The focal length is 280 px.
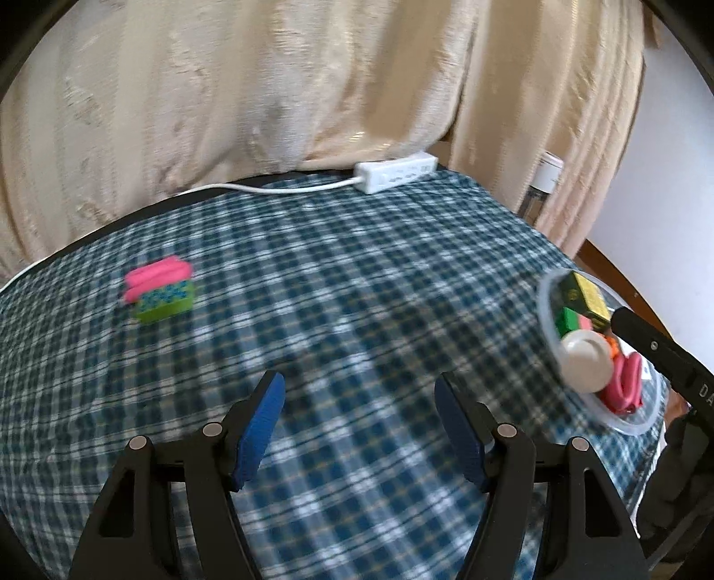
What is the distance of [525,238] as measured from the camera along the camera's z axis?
1.215 feet

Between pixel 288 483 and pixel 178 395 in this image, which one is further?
pixel 178 395

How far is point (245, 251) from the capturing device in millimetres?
279

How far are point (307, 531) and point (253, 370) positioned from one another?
0.397 feet

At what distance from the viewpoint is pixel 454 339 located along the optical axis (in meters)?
0.228

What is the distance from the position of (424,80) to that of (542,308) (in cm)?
34.2

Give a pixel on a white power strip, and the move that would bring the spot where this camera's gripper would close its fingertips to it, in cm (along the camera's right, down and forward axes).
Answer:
(395,172), offset (6.1, -24.4, 27.4)

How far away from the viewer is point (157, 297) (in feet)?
0.678

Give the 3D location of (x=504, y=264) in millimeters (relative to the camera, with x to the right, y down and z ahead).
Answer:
(185, -48, 310)

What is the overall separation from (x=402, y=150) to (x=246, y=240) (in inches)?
10.30

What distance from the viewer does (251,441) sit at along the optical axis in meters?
0.075

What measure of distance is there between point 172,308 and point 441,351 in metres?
0.240

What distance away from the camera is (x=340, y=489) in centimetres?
14.1

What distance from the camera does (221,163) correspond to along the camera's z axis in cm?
35.1

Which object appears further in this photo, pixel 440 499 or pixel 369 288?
pixel 369 288

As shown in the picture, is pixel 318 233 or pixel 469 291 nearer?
pixel 469 291

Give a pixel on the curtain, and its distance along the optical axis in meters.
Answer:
(223, 89), 0.250 meters

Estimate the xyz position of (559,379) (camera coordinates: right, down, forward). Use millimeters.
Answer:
(194, 74, 205)

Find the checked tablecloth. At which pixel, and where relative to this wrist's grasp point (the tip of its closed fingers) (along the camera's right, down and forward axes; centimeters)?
(348, 277), offset (-0.9, -5.9, 13.7)

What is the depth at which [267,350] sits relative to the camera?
0.204 m
